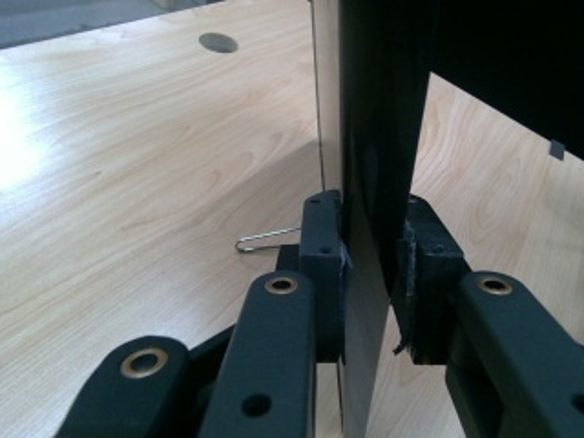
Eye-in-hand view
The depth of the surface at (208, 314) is 27.3 cm.
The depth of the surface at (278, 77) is 48.9 cm.
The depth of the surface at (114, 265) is 28.2 cm.
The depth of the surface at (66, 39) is 43.9 cm.
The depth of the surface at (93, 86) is 39.9 cm.
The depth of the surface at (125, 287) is 27.3 cm.
